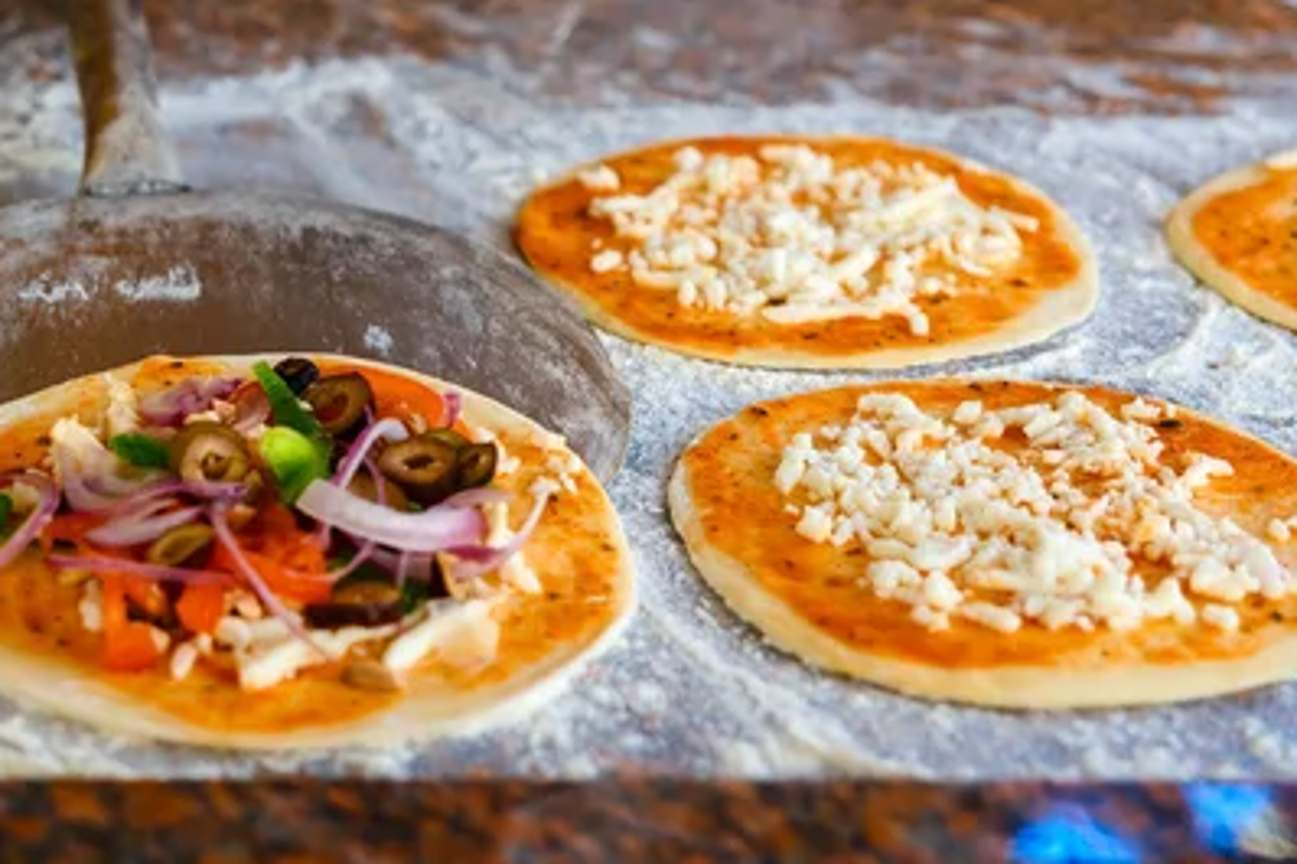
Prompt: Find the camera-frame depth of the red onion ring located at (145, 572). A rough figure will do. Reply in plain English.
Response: I'd say 111 cm.

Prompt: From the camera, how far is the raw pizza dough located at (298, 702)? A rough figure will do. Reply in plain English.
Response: Close to 107 cm.

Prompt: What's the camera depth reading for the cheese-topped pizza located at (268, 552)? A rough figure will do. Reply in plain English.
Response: Around 111 cm.

